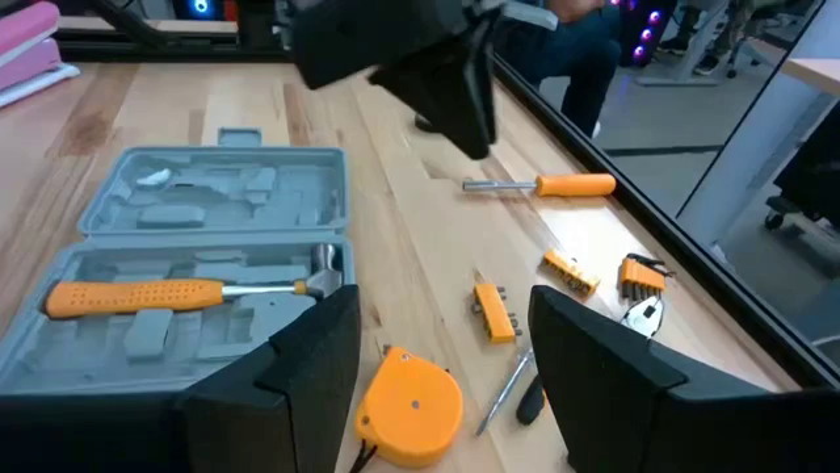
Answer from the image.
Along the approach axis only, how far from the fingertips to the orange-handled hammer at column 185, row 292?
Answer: Still 15.8 cm.
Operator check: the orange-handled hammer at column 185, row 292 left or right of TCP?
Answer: Pretty sure it's left.
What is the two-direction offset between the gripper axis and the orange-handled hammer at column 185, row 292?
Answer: It's 16.7 cm to the left and 8.2 cm down in the gripper's frame.
